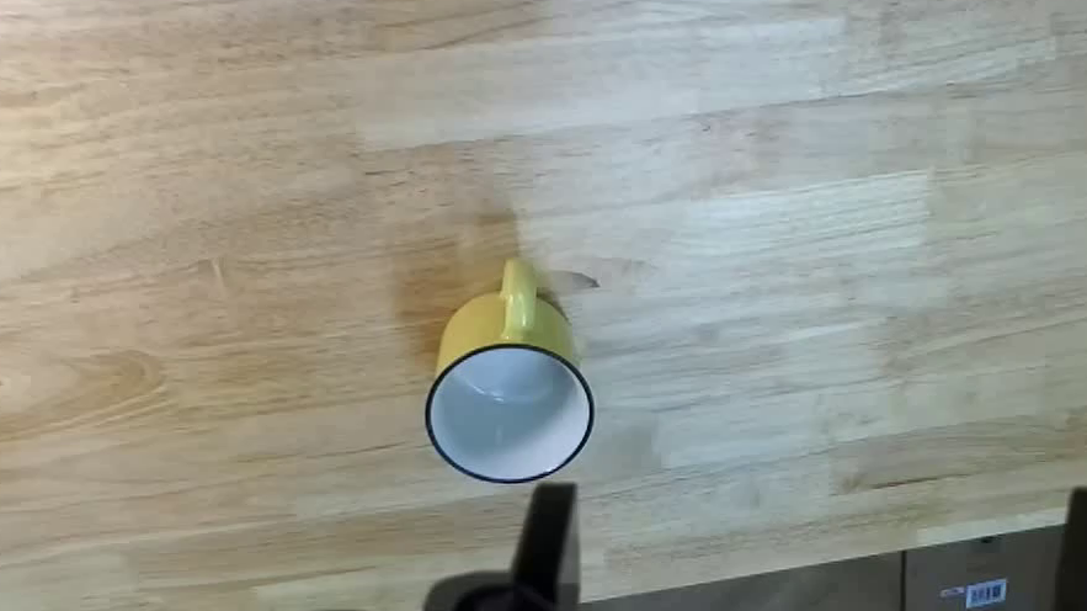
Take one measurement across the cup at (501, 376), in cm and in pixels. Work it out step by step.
Real size: about 8.9 cm
Opposite edges: (427, 398), (575, 355)
Size in the image = sqrt((575 - 427)^2 + (398 - 355)^2) = 154 px
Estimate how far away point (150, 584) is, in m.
0.651
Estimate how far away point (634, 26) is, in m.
0.499
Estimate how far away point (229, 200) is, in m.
0.515
